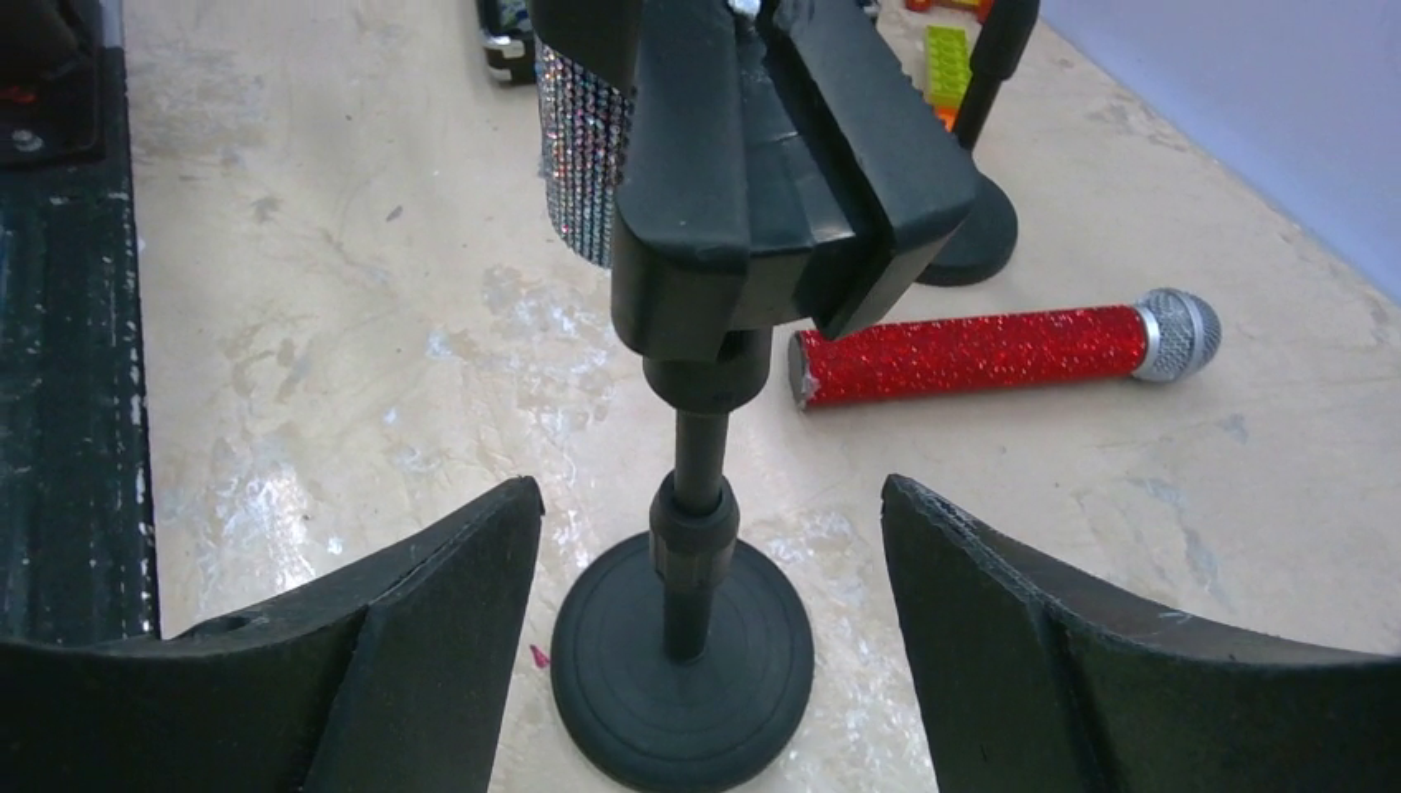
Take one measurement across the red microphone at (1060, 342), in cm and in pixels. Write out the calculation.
Physical size ≈ 22.6 cm
Opposite edges: (788, 363), (1220, 331)
Size in pixels = sqrt((1220 - 788)^2 + (363 - 331)^2) = 433 px
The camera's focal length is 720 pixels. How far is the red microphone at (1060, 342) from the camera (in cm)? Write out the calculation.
Depth = focal length * physical size / size in pixels = 720 * 22.6 / 433 = 37.6 cm
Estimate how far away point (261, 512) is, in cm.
32.8
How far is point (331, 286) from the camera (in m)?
0.41
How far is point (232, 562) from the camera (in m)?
0.31
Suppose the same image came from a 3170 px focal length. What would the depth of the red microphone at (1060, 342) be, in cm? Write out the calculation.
Depth = focal length * physical size / size in pixels = 3170 * 22.6 / 433 = 165.5 cm
